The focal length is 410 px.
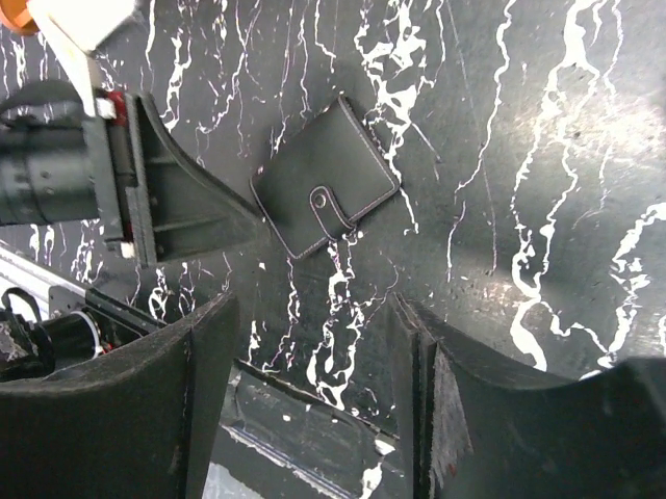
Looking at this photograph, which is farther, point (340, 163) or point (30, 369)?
point (30, 369)

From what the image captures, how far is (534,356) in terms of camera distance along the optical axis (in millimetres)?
252

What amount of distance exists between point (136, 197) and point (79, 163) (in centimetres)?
3.9

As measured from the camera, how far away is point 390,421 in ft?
1.02

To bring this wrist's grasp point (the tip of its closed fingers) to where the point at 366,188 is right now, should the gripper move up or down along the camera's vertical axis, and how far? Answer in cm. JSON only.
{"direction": "up", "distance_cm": 6.2}

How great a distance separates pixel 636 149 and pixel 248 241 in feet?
0.76

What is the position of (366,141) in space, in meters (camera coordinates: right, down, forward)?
(0.023, -0.076, 0.280)

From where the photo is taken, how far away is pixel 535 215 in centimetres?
24.1

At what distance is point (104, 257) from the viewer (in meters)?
0.47

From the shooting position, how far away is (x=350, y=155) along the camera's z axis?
0.29m

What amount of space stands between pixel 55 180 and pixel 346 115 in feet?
0.60

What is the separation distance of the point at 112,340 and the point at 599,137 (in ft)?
1.66

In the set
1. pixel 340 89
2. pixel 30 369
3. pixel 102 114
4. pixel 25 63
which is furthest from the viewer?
pixel 25 63

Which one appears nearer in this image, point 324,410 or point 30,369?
point 324,410

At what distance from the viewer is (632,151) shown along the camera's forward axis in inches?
8.42

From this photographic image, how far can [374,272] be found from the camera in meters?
0.30

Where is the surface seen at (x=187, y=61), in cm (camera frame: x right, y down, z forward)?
(-13.0, -17.1, 36.2)

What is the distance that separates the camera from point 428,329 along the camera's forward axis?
10.3 cm

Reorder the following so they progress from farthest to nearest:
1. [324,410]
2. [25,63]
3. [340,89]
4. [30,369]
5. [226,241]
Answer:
[25,63] → [30,369] → [324,410] → [340,89] → [226,241]

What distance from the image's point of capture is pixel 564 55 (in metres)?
0.22

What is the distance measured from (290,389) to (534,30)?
12.41 inches

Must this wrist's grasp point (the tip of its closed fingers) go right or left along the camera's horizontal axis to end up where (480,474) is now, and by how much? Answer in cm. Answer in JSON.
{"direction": "right", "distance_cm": 3.2}

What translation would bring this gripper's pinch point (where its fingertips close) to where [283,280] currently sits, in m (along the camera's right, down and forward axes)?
(-0.034, 0.006, 0.193)

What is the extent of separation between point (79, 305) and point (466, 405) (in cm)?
55.6

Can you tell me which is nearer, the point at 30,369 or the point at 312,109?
the point at 312,109

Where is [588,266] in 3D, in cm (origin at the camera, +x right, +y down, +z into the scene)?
(14.5, 0.8, 23.1)

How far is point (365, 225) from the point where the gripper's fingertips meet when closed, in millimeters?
156
